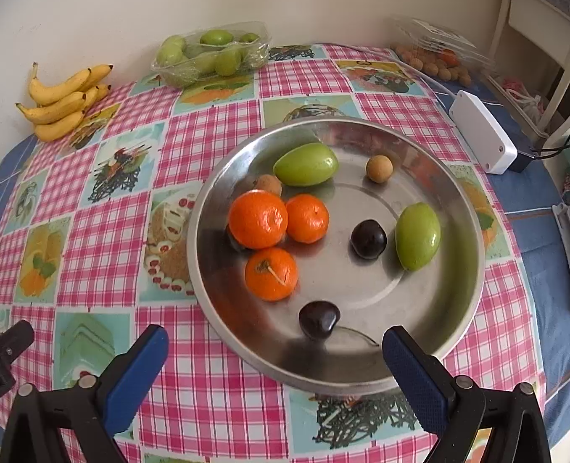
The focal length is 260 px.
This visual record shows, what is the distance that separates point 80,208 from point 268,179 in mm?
246

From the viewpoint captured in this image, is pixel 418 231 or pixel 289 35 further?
pixel 289 35

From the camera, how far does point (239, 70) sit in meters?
0.335

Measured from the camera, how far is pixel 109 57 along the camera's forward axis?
0.342 metres

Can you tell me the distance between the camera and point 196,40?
0.326 meters

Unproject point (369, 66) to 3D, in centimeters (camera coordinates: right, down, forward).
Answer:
(14.0, -27.3, 34.6)

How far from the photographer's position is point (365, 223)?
0.622 feet

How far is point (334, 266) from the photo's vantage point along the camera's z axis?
7.84 inches

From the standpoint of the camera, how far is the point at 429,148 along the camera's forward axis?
255 millimetres

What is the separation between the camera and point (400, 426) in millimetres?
134

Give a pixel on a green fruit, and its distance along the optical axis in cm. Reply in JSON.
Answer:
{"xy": [418, 234], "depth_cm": 16.9}

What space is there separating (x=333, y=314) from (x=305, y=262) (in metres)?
0.051

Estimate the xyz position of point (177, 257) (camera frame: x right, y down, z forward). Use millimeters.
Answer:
(-94, 22, 211)

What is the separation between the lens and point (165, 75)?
1.015 ft

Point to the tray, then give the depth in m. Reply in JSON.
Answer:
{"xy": [465, 290], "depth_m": 0.157}

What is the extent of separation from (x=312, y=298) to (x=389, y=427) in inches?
4.66

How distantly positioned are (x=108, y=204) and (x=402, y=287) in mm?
312

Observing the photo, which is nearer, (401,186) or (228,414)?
(228,414)

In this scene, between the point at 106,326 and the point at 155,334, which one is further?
the point at 106,326
